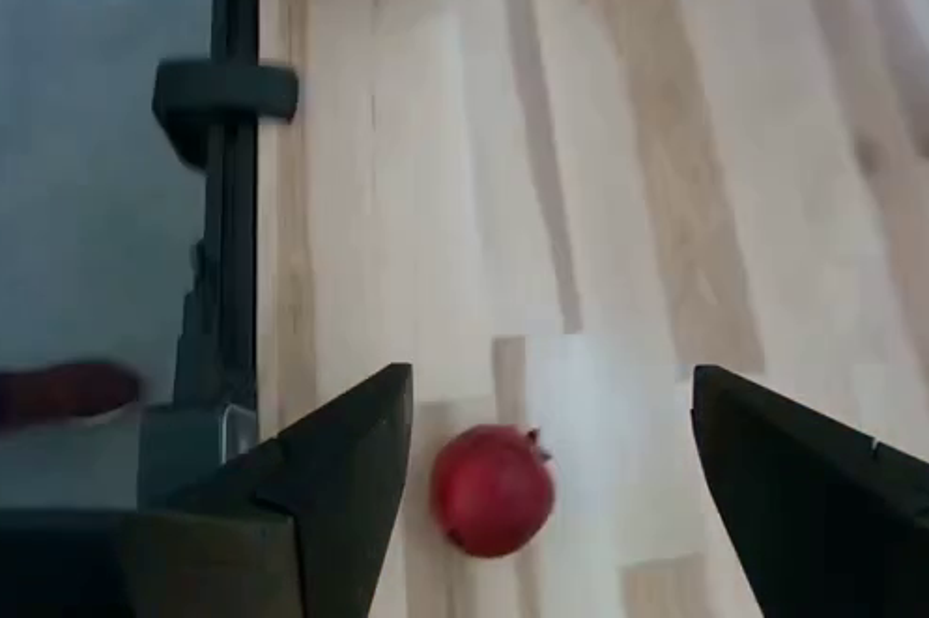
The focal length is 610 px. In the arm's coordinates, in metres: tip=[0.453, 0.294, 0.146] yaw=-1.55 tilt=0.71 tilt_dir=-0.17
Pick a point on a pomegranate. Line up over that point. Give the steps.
Pomegranate: pixel (496, 490)
Spot straight below the gripper: (468, 441)
Gap right in the image ~ 0.009 m
Gap up in the image ~ -0.017 m
Image right, in the arm's axes = (cos(yaw), sin(yaw)) = (cos(-1.55), sin(-1.55)) = (0.021, -1.000)
Image up, in the arm's axes = (-sin(yaw), cos(yaw)) = (1.000, 0.021)
Move = gap right * image right + gap up * image up = 0.009 * (0.021, -1.000) + (-0.017) * (1.000, 0.021) = (-0.017, -0.009) m
Goal = tip + move = (0.453, 0.294) + (-0.017, -0.009) = (0.436, 0.285) m
Distance to move = sqrt((-0.017)**2 + (-0.009)**2) = 0.019 m
Already lined up (within 0.02 m)? 0.019 < 0.02, so yes
